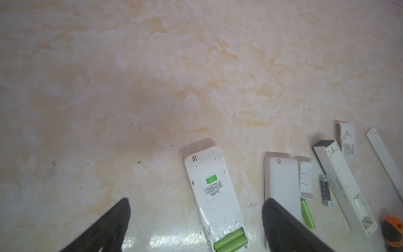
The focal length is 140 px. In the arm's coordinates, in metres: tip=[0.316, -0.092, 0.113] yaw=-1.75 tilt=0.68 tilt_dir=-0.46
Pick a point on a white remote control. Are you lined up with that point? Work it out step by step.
White remote control: pixel (212, 191)
Going straight down, the gripper lands at: (177, 179)
Offset right in the picture ≈ 0.044 m
Offset up in the picture ≈ -0.013 m
Picture right, in the arm's axes = (cos(yaw), sin(yaw)) = (cos(-1.75), sin(-1.75)) = (-0.178, -0.984)
Picture up, in the arm's axes = (-sin(yaw), cos(yaw)) = (0.984, -0.178)
Move = offset right × picture right + offset up × picture up = 0.044 × (-0.178, -0.984) + (-0.013) × (0.984, -0.178) = (-0.021, -0.041) m
New position = tip + move = (0.316, -0.092) + (-0.021, -0.041) = (0.295, -0.133) m
Length of the move = √((-0.021)² + (-0.041)²) = 0.046 m
Lined up (within 0.02 m)? 0.046 ≥ 0.02, so no
